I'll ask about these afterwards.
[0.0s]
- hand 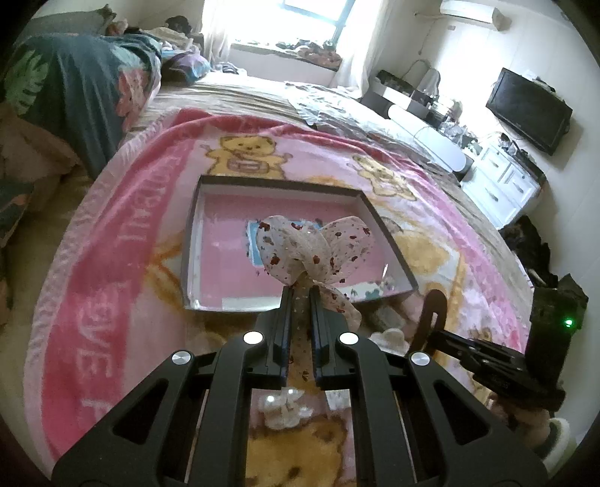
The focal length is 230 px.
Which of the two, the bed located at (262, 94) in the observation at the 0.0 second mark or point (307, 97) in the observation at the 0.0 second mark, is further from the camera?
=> point (307, 97) in the observation at the 0.0 second mark
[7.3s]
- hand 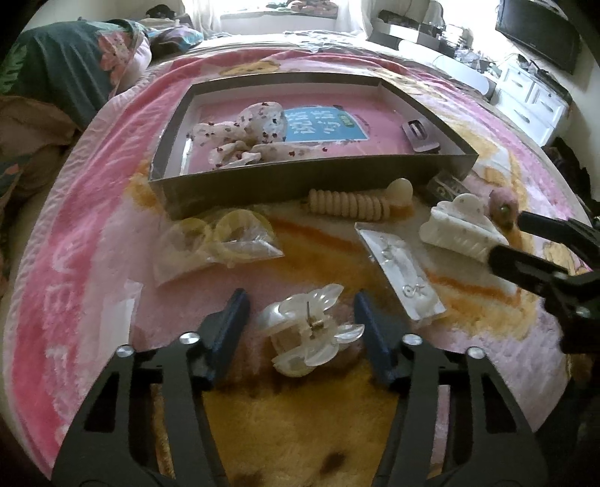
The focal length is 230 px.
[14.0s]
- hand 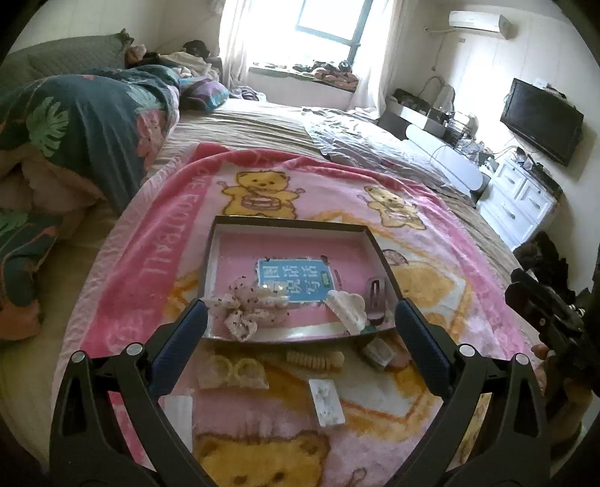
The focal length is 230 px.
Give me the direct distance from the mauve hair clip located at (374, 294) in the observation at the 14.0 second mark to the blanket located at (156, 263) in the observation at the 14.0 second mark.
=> 35.9 centimeters
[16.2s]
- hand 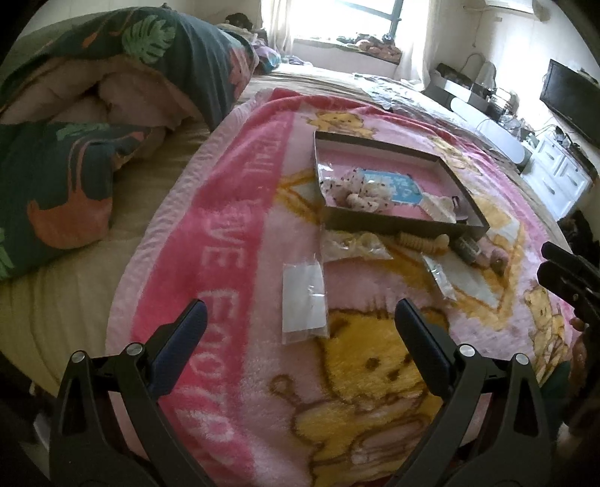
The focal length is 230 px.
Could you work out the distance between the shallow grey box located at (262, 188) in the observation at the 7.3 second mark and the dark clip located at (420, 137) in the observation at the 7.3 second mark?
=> 18.6 centimeters
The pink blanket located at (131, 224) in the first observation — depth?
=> 26.9 centimeters
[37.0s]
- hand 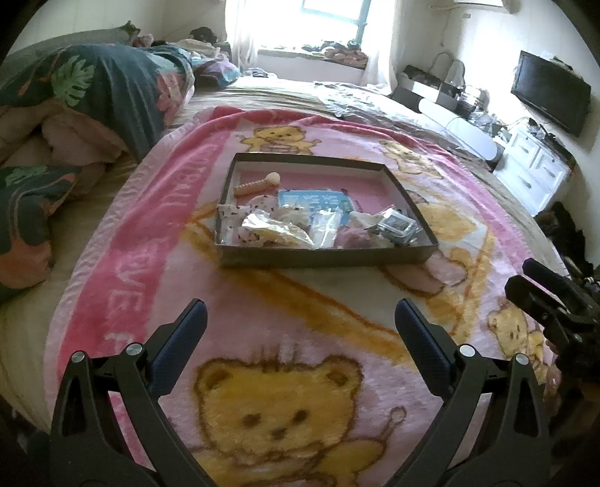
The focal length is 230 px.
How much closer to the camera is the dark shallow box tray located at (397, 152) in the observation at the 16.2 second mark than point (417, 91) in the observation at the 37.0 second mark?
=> 147.2 centimeters
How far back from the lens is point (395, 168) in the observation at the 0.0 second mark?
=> 70.5 centimeters
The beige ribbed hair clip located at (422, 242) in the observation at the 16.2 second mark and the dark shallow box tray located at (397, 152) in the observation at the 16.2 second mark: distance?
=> 25.0 centimeters
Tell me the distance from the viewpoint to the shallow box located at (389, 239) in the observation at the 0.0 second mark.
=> 35.8 centimeters
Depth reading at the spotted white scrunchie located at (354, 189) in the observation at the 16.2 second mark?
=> 30.6 centimeters
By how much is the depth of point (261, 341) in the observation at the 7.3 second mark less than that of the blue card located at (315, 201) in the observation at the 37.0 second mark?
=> 25.9 centimeters
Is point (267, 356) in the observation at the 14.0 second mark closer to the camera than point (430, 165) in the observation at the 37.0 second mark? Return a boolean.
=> true
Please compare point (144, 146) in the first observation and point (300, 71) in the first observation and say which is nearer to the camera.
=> point (144, 146) in the first observation
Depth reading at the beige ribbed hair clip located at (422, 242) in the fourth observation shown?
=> 27.8 centimeters
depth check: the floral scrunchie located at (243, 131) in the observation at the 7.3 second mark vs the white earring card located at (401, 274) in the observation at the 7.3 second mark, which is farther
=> the floral scrunchie
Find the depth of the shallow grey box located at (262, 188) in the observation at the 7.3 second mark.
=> 14.9 centimeters
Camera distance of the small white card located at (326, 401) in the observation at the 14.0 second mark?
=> 21.7 centimeters
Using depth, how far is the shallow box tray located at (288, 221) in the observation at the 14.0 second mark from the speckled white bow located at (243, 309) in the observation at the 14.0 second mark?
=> 19.2 centimeters
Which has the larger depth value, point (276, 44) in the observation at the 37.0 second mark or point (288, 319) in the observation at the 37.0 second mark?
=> point (276, 44) in the observation at the 37.0 second mark
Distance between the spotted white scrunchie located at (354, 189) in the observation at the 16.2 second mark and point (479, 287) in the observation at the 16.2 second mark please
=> 23.4 centimeters
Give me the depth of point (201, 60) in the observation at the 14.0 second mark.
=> 155.0 centimeters
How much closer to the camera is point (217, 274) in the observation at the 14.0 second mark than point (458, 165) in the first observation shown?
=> 107.7 centimeters
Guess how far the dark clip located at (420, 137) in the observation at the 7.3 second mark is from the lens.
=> 21.0 centimeters
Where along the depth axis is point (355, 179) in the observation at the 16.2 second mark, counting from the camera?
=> 33.0 centimeters
